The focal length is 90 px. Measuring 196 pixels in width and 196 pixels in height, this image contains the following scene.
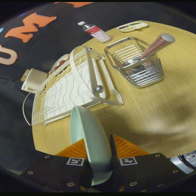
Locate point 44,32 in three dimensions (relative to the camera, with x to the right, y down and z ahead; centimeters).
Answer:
(-35.8, -43.9, 38.0)

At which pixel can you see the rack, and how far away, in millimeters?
[71,85], 375 millimeters

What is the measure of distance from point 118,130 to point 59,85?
379 millimetres

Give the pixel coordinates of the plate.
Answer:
(91, 141)

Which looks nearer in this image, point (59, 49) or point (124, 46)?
point (124, 46)

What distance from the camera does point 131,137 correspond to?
0.186m

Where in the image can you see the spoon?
[156,46]

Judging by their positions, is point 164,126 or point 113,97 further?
point 113,97

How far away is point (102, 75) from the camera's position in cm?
28.7

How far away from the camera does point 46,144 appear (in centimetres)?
39.1

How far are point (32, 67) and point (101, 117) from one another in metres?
0.738

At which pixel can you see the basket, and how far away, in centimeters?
[137,63], 13.5 centimeters

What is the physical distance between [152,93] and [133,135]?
0.111 meters

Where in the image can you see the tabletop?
(177, 109)

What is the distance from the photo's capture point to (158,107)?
0.542 ft

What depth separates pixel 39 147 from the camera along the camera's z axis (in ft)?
1.474

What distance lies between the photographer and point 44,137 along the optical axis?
1.373ft

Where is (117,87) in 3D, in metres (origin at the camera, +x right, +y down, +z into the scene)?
(0.054, -0.029, 0.242)

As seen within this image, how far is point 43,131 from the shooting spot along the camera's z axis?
444 mm

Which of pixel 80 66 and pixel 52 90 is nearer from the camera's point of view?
pixel 80 66

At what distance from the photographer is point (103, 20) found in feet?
1.233

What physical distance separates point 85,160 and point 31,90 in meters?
0.653
